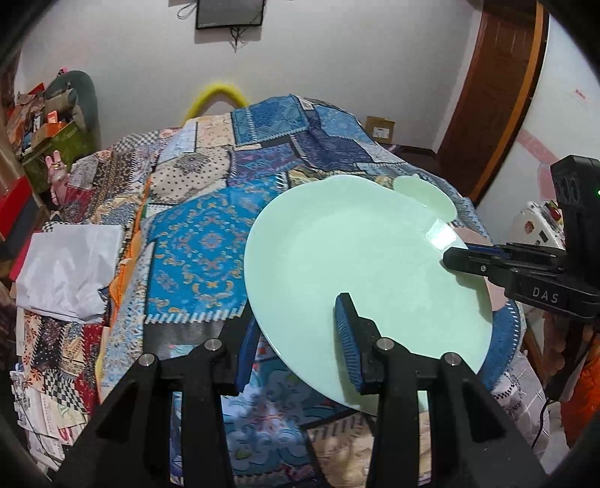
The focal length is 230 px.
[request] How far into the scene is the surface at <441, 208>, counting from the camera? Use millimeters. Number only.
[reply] 414
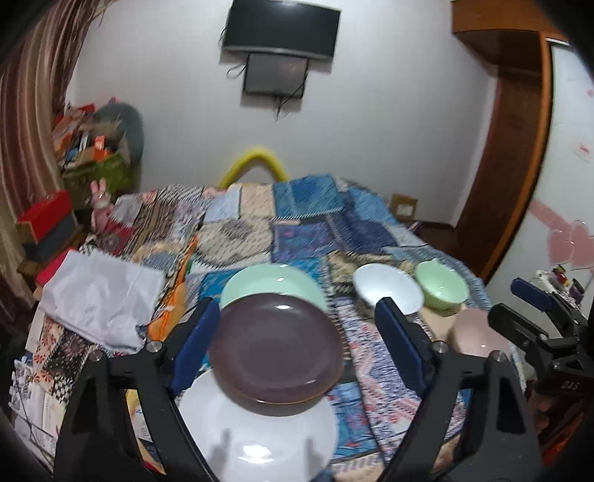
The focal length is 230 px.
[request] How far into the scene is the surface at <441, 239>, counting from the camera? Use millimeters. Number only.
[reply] 2030
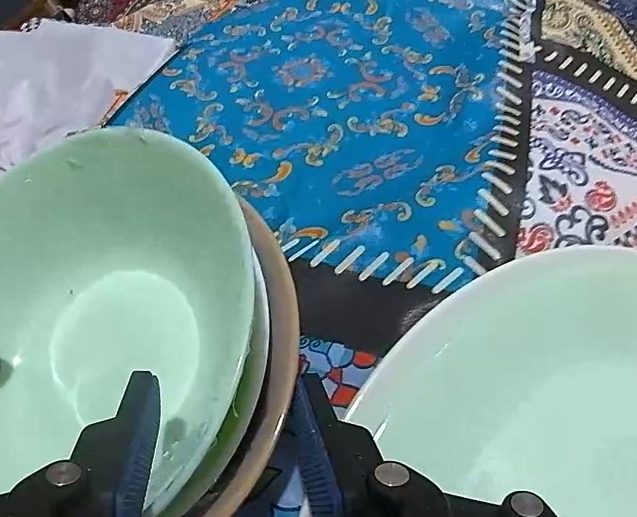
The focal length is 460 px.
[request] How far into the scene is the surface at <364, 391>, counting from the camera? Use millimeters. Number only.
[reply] 124
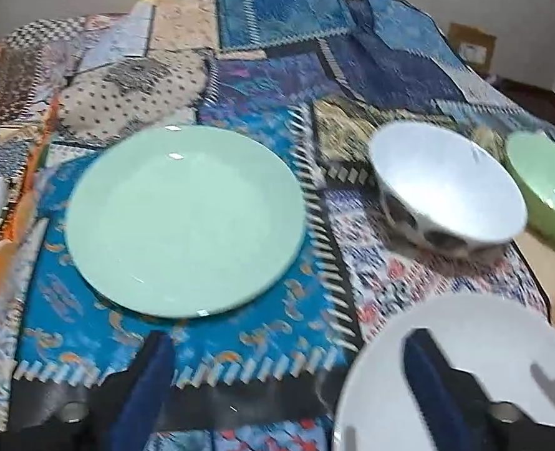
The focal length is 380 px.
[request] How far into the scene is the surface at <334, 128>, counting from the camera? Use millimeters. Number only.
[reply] 345
